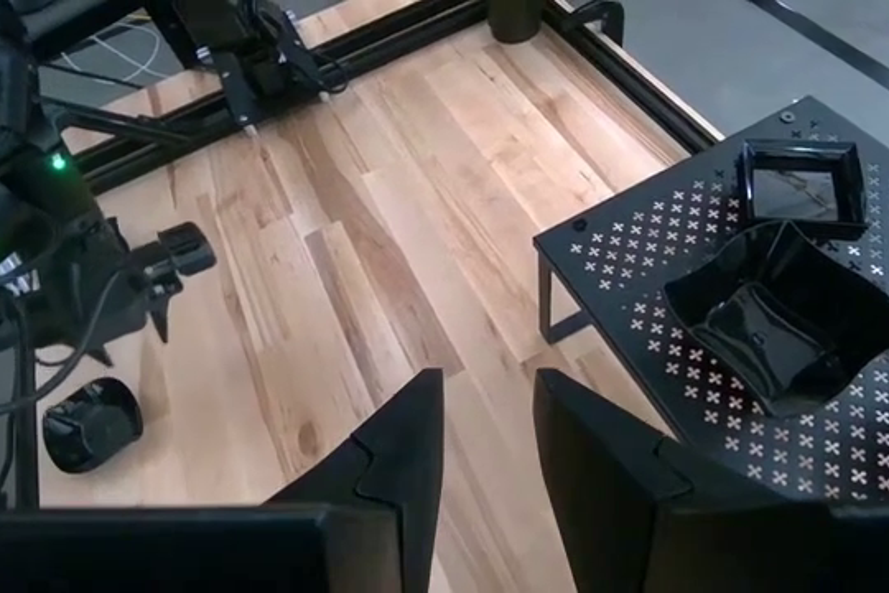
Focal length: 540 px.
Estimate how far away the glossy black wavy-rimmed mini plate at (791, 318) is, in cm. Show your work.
True size ≈ 9.1 cm
Edge pixels: (734, 238), (843, 386)
Apparent size = √((843 - 734)² + (386 - 238)²) = 184 px
Depth = focal length · true size / apparent size = 540 · 9.1 / 184 = 26.7 cm
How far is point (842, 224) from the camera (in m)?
0.295
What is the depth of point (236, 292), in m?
0.571
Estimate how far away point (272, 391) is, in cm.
50.3
